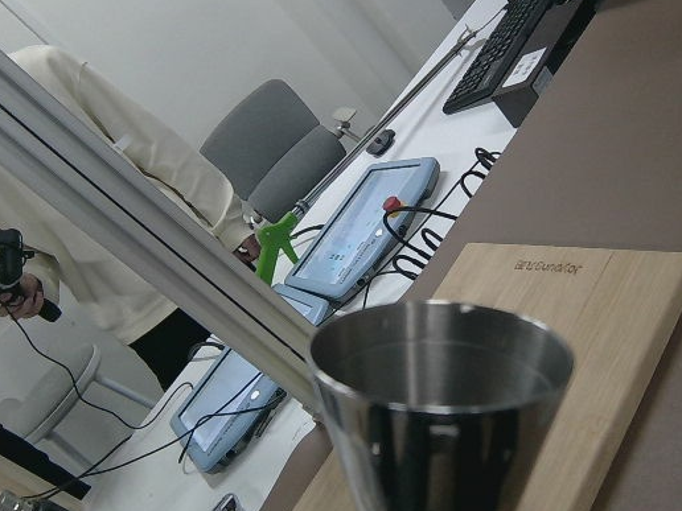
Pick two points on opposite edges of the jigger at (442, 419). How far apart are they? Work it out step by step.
Physical size: about 7.5 cm
Edges: (324, 419), (551, 419)
Size in the image = 551 - 324 = 227 px
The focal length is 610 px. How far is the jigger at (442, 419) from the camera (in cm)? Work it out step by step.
Distance = focal length * physical size / size in the image = 610 * 7.5 / 227 = 20.2 cm
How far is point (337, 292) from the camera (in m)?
0.949
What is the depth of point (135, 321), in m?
1.405
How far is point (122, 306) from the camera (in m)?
1.400
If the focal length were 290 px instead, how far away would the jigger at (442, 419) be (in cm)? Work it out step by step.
Distance = focal length * physical size / size in the image = 290 * 7.5 / 227 = 9.6 cm
